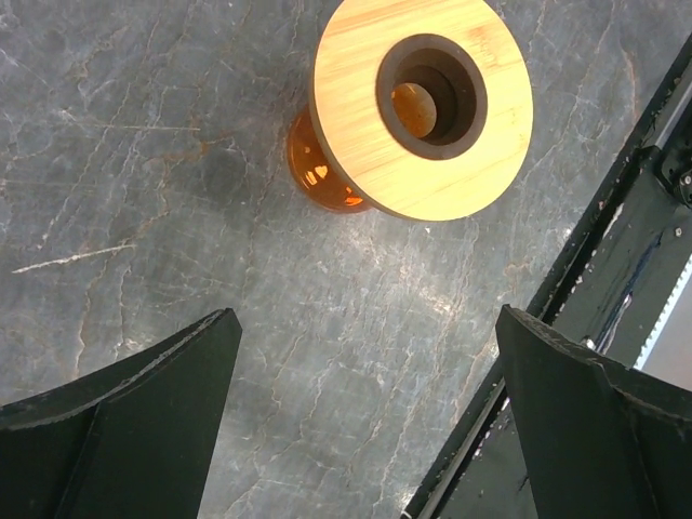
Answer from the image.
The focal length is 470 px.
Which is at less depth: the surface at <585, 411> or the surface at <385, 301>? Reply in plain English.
Pretty sure it's the surface at <585, 411>.
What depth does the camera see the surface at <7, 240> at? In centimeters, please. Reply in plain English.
I'd estimate 29.2 cm.
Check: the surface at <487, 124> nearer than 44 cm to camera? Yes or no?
yes
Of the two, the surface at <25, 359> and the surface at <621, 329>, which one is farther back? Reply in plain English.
Farther: the surface at <621, 329>
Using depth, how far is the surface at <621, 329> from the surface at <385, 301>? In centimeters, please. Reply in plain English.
Best guess: 26.0 cm.
